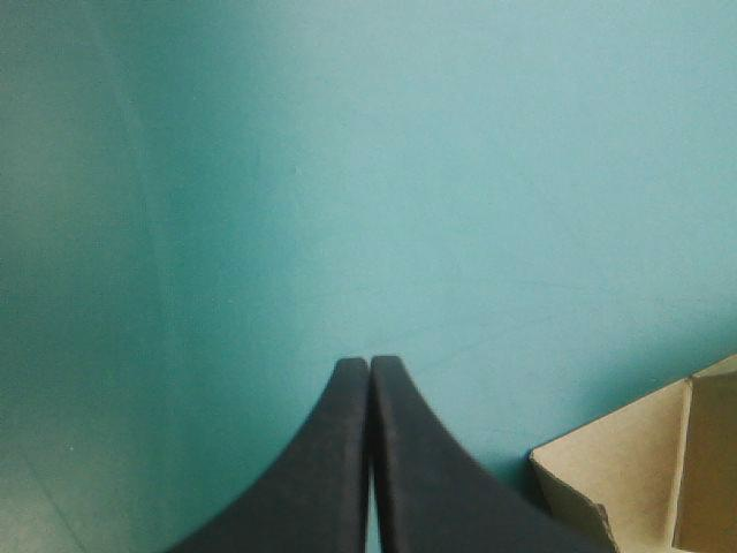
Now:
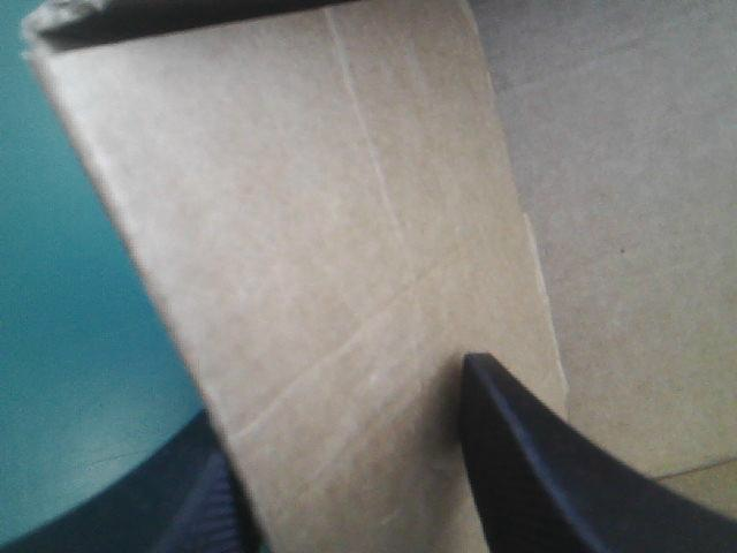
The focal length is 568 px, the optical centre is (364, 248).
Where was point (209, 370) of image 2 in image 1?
moved
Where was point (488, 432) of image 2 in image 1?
on the gripper
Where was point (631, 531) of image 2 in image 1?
on the gripper
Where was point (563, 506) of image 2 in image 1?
on the gripper
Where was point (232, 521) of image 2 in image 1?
on the gripper
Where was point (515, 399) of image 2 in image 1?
on the gripper
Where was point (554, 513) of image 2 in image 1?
on the gripper
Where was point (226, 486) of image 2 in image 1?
on the gripper
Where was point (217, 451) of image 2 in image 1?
on the gripper
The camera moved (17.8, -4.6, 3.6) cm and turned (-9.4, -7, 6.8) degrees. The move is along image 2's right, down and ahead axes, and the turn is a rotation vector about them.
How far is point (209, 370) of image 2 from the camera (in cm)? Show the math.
Same point in image 1: it moved, so can't triangulate
Estimated depth ≈ 7.3 cm
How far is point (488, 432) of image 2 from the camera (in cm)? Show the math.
Same point in image 1: it moves with the camera, so can't triangulate
Estimated depth ≈ 9.7 cm
